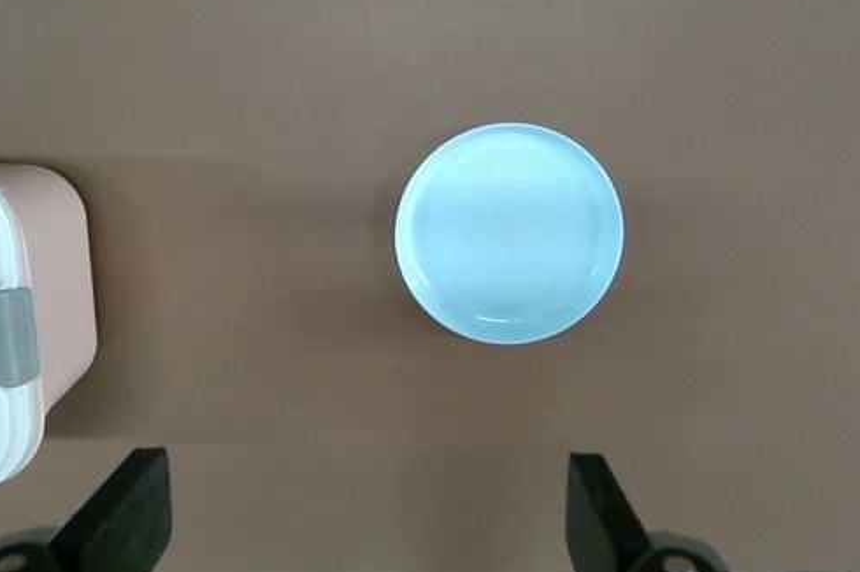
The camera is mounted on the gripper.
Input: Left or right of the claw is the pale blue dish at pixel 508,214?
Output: Right, judging by the image.
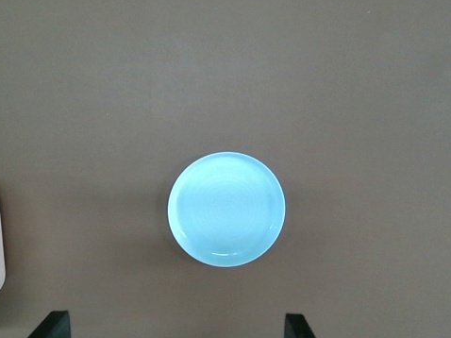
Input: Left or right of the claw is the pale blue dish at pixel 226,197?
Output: Right, judging by the image.
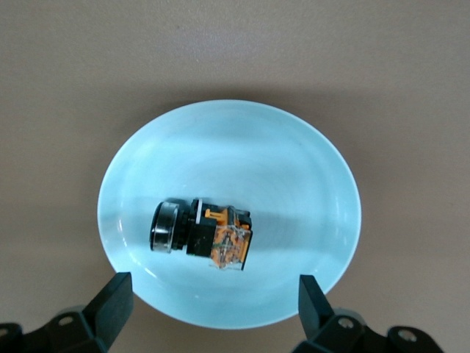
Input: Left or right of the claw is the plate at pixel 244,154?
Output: Right, judging by the image.
